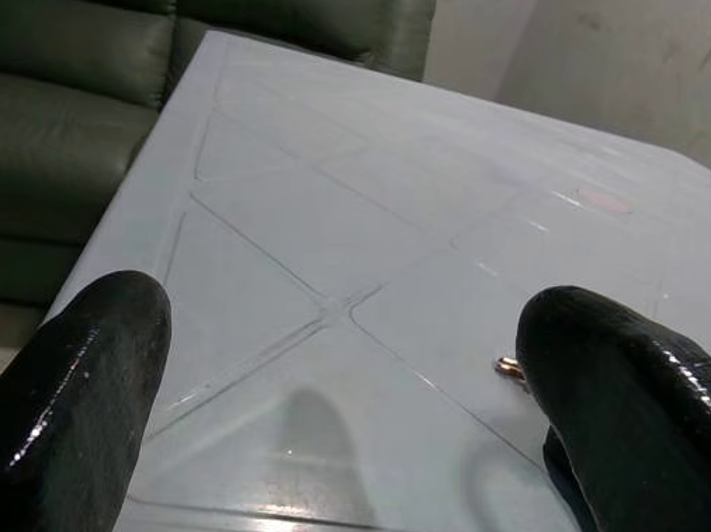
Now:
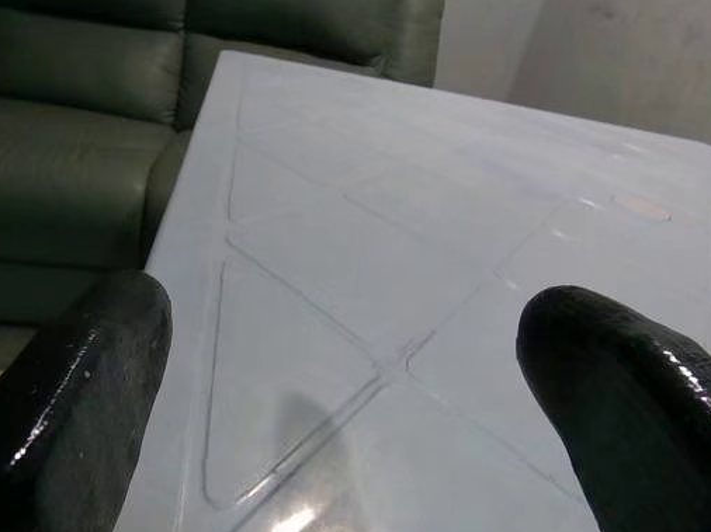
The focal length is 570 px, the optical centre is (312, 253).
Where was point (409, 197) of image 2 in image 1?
[376, 171]
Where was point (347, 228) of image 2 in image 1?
[310, 192]
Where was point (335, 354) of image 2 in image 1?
[281, 297]
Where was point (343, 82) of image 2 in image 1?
[326, 68]
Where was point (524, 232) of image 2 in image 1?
[485, 211]
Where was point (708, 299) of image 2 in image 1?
[654, 282]
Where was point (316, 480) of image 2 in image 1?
[247, 398]
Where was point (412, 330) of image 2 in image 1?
[360, 283]
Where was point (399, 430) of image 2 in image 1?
[335, 364]
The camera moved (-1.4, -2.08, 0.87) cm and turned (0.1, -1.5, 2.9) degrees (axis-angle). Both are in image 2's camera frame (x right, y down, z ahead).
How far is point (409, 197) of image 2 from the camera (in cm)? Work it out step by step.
Same point in image 1: (376, 171)
Lens distortion: small
Corrected for the turn = (376, 171) rotated by (-0.1, 1.5, -2.9) degrees = (387, 168)
Disparity in y = 168 - 197 = -29 px
Pixels from centre = 168 - 253 = -85 px
Depth = (focal length × move down - pixels from centre × move ahead) / disparity = (570 × (-2.08) - (-85) × 0.87) / (-29) = (-1185.6 - (-73.95)) / (-29) = -1111.65 / (-29) = 38.3 cm
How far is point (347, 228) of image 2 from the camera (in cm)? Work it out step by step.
Same point in image 1: (310, 192)
Lens distortion: small
Corrected for the turn = (310, 192) rotated by (-0.1, 1.5, -2.9) degrees = (322, 193)
Disparity in y = 193 - 228 = -35 px
Pixels from centre = 193 - 253 = -60 px
Depth = (focal length × move down - pixels from centre × move ahead) / disparity = (570 × (-2.08) - (-60) × 0.87) / (-35) = (-1185.6 - (-52.2)) / (-35) = -1133.4 / (-35) = 32.4 cm
